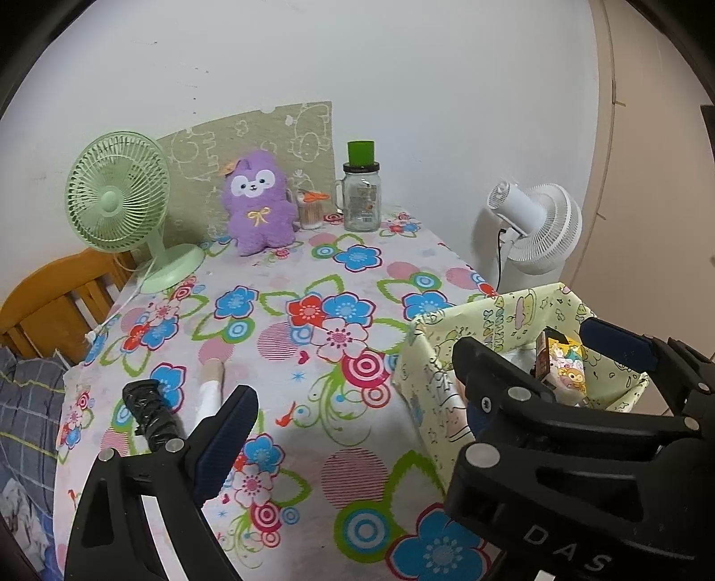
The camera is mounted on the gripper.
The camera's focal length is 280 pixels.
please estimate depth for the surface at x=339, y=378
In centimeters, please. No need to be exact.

about 29 centimeters

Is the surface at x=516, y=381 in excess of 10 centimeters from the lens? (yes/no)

no

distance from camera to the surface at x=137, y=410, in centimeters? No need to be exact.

about 22 centimeters

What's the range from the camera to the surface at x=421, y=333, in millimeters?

about 197 millimeters

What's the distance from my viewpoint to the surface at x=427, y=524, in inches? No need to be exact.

about 7 inches

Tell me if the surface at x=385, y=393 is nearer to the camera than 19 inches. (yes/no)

yes

